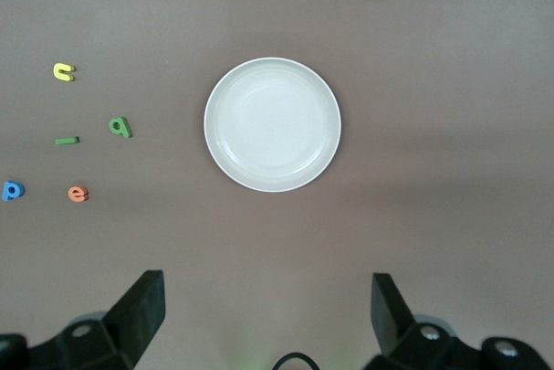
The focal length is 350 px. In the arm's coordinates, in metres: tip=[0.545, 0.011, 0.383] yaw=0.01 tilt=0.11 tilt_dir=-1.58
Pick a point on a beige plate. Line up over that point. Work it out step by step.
Beige plate: pixel (272, 125)
Going straight down, the gripper lands at: (285, 134)
Error right in the picture ≈ -0.019 m
Error up in the picture ≈ 0.013 m
Picture right, in the arm's axes = (cos(yaw), sin(yaw)) = (cos(0.01), sin(0.01)) = (1.000, 0.010)
Picture up, in the arm's axes = (-sin(yaw), cos(yaw)) = (-0.010, 1.000)
Move = error right × picture right + error up × picture up = -0.019 × (1.000, 0.010) + 0.013 × (-0.010, 1.000) = (-0.019, 0.013) m
Target = tip + move = (0.545, 0.011) + (-0.019, 0.013) = (0.526, 0.024) m
Length of the move = √((-0.019)² + 0.013²) = 0.023 m
Already lined up (within 0.02 m)? 0.023 ≥ 0.02, so no
